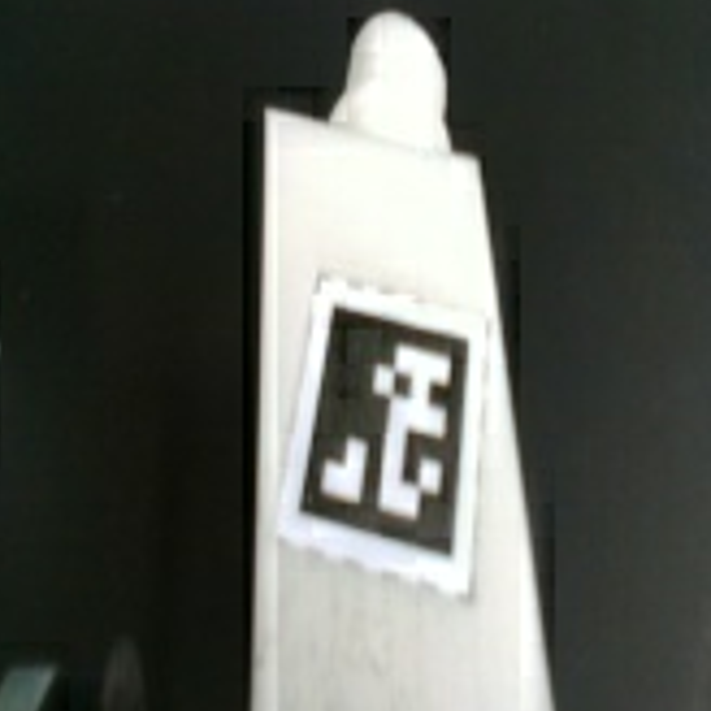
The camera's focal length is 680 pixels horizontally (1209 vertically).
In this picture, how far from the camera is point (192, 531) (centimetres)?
Somewhere near 12.7 centimetres.

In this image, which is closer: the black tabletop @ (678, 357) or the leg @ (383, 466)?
The leg sits closer.

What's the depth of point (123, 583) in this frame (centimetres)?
About 12.4 centimetres.

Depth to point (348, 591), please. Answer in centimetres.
That's 8.2 centimetres.

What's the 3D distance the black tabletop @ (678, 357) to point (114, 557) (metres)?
It comes to 0.112 metres.

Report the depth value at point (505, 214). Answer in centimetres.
Approximately 15.2 centimetres.

